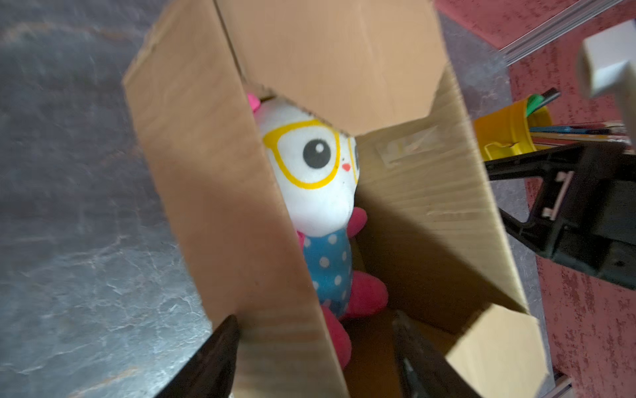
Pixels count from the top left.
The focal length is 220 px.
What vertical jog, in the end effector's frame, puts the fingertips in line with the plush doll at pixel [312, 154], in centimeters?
4.3 up
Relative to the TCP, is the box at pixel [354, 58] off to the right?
Yep
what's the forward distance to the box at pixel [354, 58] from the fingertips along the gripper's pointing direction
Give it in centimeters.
5.0
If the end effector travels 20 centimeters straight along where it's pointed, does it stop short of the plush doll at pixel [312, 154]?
Nope
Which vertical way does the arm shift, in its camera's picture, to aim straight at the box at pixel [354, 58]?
up
